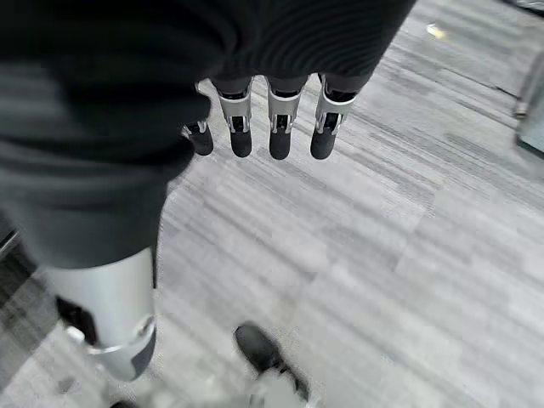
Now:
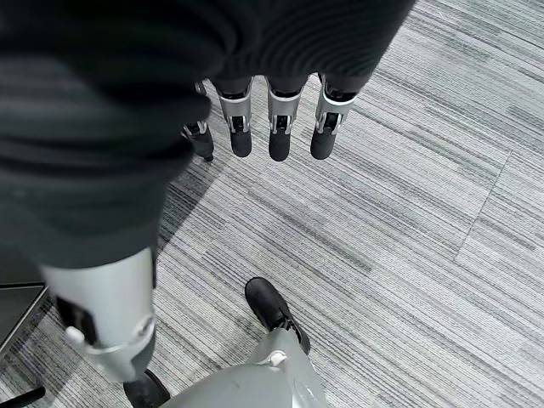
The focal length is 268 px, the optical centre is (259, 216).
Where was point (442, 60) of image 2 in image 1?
[387, 93]
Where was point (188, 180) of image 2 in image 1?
hidden
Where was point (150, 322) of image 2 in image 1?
on the gripper
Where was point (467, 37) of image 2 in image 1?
[410, 73]
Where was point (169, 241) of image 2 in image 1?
hidden
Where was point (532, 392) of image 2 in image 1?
[472, 407]
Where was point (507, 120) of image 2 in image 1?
[445, 145]
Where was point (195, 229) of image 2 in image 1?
hidden
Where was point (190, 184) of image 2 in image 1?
hidden
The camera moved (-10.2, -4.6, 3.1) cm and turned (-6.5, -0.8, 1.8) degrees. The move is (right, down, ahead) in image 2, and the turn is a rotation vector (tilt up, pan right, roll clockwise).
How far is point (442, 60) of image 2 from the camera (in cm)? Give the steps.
In image 1: (387, 93)
Lens distortion: small
Without the rotation = (387, 93) rotated by (6.5, 0.8, -1.8) degrees = (395, 49)
Disparity in x = 395 - 442 = -47 px
Pixels from centre = 395 - 259 = 136 px
Depth = (focal length * move right - pixels from centre * move ahead) / disparity = (268 * (-10.2) - 136 * 3.1) / (-47) = (-2733.6 - 421.6) / (-47) = -3155.2 / (-47) = 67.1 cm
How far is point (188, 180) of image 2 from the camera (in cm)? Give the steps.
In image 1: hidden, so can't triangulate
Depth ≈ 66.6 cm
